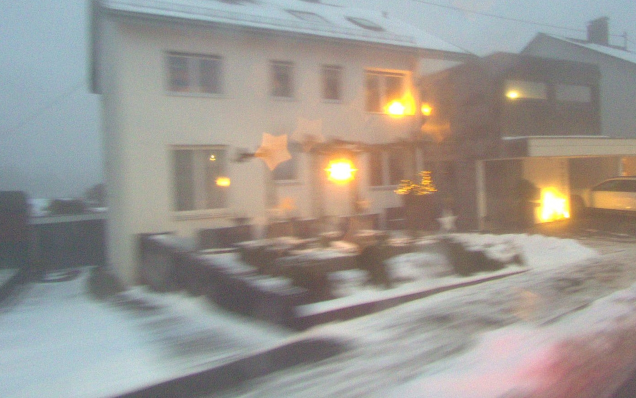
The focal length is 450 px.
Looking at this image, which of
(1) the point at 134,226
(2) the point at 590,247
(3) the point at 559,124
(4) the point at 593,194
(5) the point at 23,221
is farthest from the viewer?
(5) the point at 23,221

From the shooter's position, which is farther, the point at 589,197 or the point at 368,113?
the point at 589,197

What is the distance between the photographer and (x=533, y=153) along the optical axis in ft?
45.1

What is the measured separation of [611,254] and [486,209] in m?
5.63

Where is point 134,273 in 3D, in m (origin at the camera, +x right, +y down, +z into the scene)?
(-5.32, 2.06, 12.95)

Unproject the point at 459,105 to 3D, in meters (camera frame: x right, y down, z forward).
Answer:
(5.00, -3.17, 16.05)

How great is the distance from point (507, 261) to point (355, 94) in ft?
33.7

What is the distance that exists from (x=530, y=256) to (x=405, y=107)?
32.3ft

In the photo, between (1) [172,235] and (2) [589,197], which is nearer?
(1) [172,235]

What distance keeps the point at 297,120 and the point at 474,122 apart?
605 centimetres

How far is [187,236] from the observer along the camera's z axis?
13.8m

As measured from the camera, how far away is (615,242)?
1238 centimetres

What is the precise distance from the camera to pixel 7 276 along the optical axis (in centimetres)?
1211

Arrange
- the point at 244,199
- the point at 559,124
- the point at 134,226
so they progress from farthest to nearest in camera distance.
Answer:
the point at 559,124 → the point at 244,199 → the point at 134,226

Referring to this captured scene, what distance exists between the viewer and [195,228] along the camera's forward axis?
13.9 metres

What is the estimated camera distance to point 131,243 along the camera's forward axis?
1299cm

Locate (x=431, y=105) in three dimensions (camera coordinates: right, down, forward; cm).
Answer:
(452, -358, 1810)

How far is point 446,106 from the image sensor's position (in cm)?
1729

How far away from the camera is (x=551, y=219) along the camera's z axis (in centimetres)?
1719

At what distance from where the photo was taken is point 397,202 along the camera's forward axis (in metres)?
17.7

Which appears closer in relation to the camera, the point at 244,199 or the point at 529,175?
the point at 244,199

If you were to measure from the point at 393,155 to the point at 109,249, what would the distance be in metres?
13.6

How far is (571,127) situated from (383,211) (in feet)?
23.4
